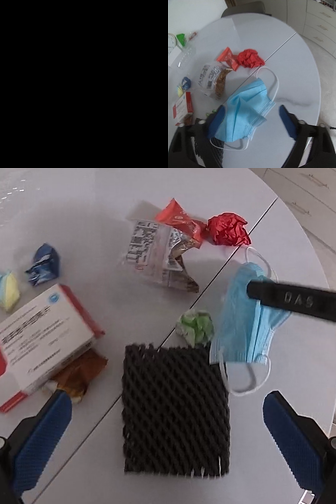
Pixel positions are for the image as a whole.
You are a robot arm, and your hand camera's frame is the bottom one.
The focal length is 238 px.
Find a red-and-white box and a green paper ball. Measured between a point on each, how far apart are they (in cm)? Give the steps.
Red-and-white box: pixel (32, 345), depth ~ 20.3 cm
Green paper ball: pixel (196, 325), depth ~ 23.4 cm
Difference in the image plane ~ 16.1 cm
Depth difference = 23.4 - 20.3 = 3.1 cm
Distance = sqrt(difference in the image plane**2 + depth difference**2) = sqrt(16.1**2 + 3.1**2) = 16.4 cm
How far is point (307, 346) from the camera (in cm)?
27.2
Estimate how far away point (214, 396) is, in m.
0.207
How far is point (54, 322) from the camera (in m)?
0.216
